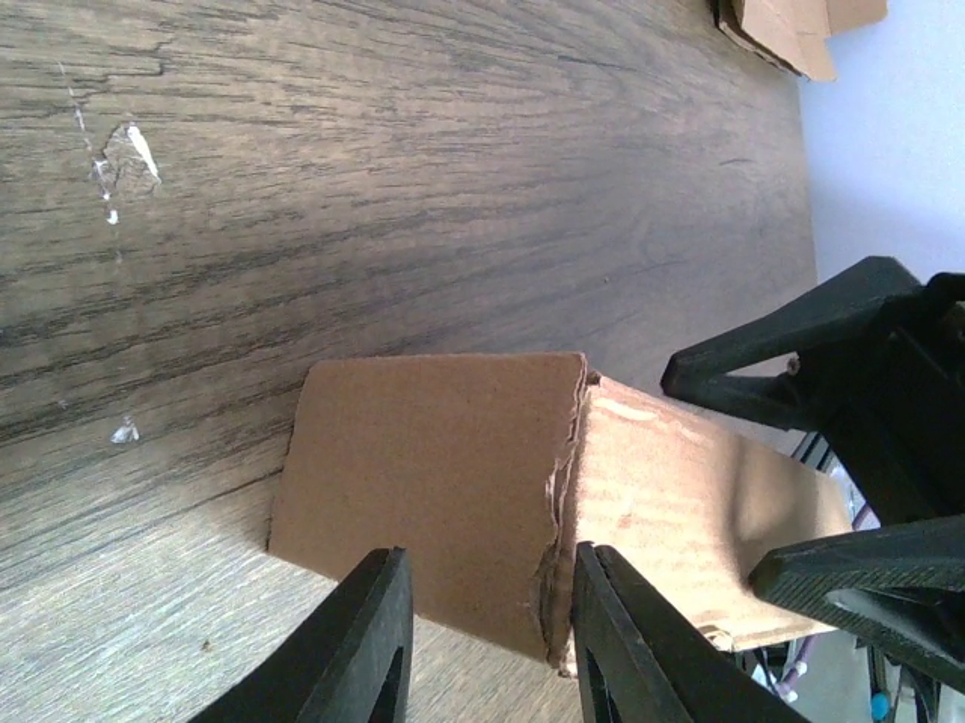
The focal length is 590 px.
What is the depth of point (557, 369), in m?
0.107
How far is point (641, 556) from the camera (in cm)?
10.8
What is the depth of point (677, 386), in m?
0.182
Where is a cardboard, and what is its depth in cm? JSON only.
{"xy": [477, 463], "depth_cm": 11.1}
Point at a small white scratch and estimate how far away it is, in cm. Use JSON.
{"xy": [125, 433], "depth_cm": 12.9}
